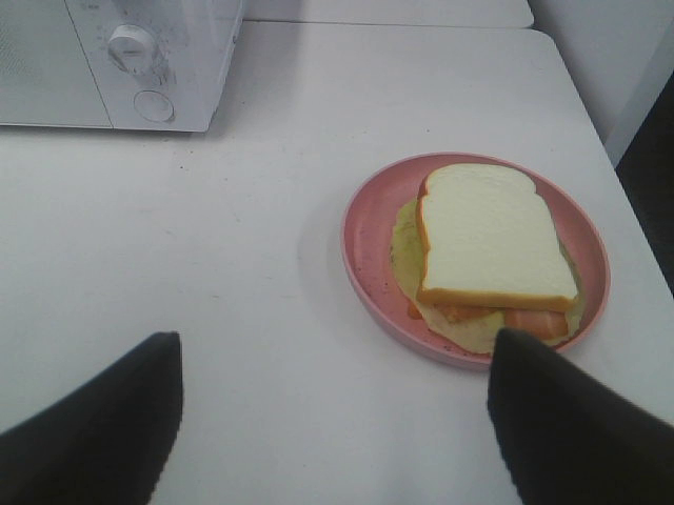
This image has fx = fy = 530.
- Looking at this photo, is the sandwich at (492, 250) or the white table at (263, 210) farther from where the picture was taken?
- the white table
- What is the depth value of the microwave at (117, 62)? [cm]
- 44.1 centimetres or so.
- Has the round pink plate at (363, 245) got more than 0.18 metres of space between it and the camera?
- yes
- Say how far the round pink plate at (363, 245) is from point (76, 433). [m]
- I get 0.362 metres.
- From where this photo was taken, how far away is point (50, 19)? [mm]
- Maybe 430 millimetres.
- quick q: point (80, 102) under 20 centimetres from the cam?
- no
